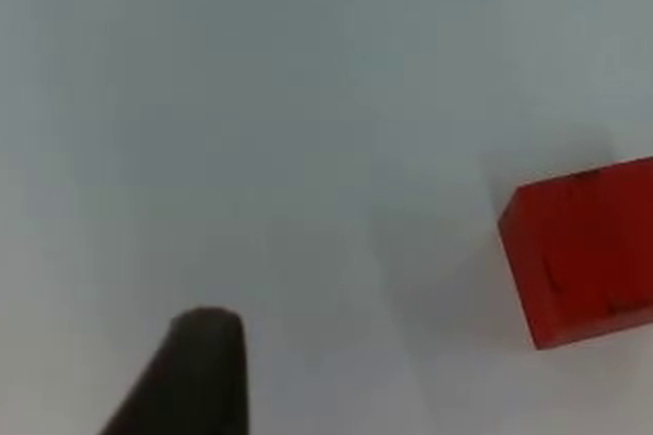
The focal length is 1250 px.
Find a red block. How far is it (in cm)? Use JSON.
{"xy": [598, 248], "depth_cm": 41.4}
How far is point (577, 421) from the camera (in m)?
0.440
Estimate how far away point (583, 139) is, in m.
0.480
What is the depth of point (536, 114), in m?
0.485
